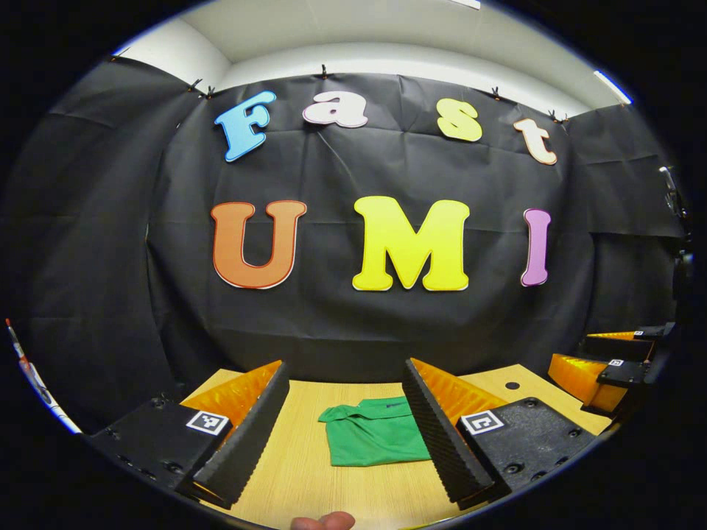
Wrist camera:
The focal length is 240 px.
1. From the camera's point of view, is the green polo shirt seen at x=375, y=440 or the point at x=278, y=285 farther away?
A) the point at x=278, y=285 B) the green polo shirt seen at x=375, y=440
A
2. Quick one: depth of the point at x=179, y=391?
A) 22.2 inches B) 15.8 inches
A
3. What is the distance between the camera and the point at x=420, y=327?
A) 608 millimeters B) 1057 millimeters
A
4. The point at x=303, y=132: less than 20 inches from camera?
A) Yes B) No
B
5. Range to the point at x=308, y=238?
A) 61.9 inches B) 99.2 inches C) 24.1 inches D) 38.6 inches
C
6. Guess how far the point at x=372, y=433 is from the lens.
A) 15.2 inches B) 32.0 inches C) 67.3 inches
A
